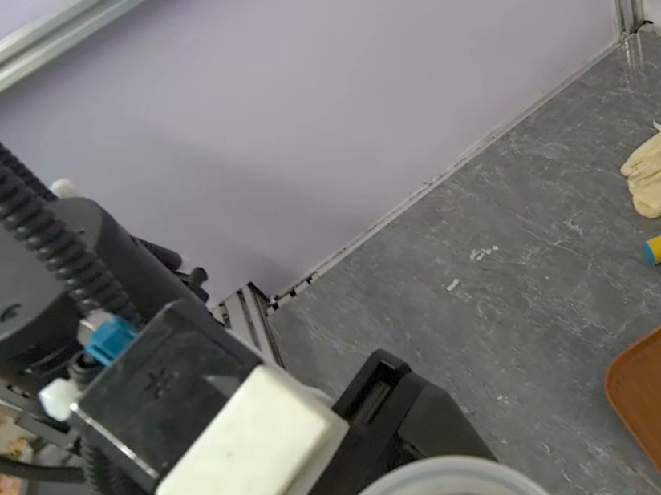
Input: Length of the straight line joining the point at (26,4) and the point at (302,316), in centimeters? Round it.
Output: My estimate is 42 cm.
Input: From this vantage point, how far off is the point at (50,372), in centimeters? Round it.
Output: Roughly 19 cm.
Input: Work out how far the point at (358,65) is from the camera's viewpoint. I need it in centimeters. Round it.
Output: About 72 cm from the camera.
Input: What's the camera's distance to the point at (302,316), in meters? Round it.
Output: 0.76 m from the camera.
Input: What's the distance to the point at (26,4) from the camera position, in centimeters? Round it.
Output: It's about 61 cm away.
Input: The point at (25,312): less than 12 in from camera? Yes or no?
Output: Yes.
